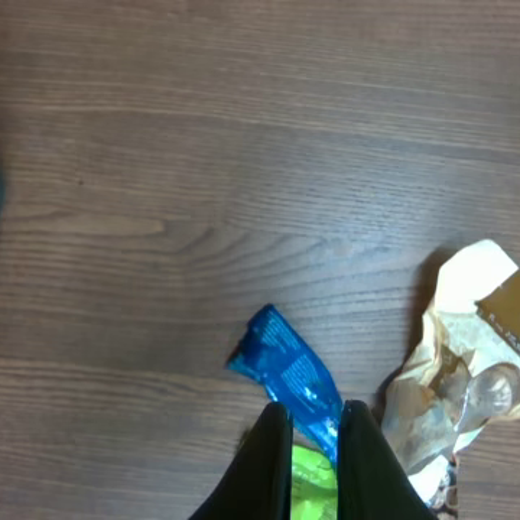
My fingers vs the blue packet seen at x=275, y=358: how far apart, left to right?
(A) right: 0.025 metres
(B) left: 0.025 metres
(B) left: 0.025 metres
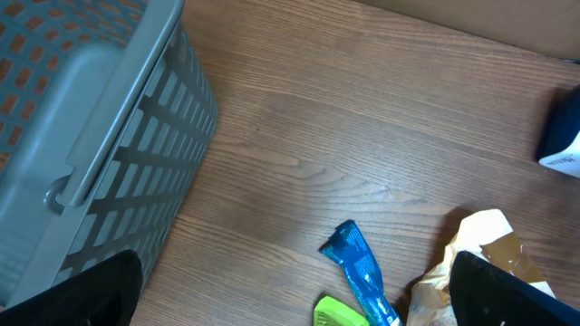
My fingers vs the grey basket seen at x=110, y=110: how far apart, left to right?
(A) right: 0.089 metres
(B) left: 0.089 metres
(B) left: 0.089 metres
